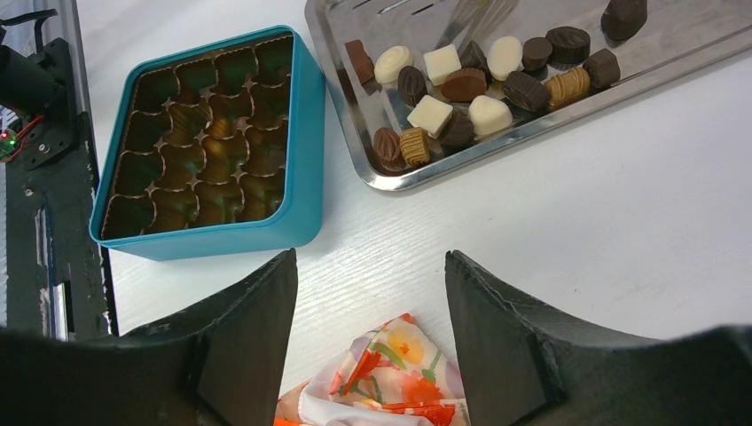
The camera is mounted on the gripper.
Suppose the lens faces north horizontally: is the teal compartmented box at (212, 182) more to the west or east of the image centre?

west

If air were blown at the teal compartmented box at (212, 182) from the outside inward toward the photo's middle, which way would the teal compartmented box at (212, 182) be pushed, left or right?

right

